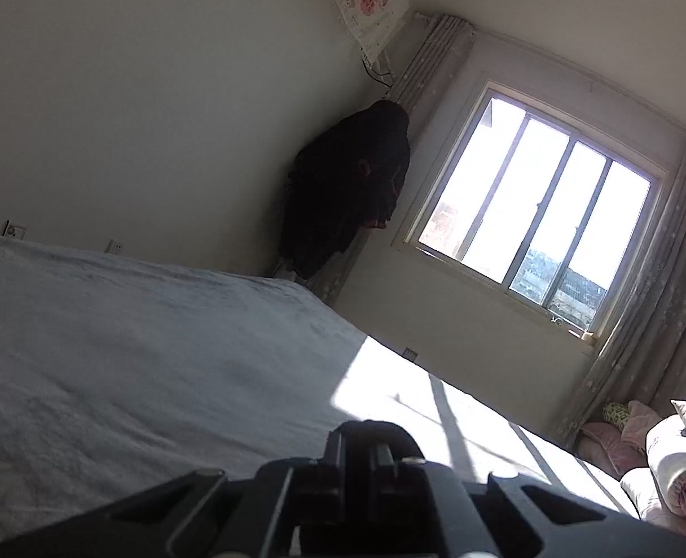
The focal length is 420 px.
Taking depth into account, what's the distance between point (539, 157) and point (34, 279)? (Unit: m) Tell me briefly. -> About 2.81 meters, straight-line.
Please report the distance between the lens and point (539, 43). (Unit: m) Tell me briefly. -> Depth: 2.36 meters.
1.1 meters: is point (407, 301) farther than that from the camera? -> yes
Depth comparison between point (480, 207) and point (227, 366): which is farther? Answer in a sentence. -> Point (480, 207) is deeper.
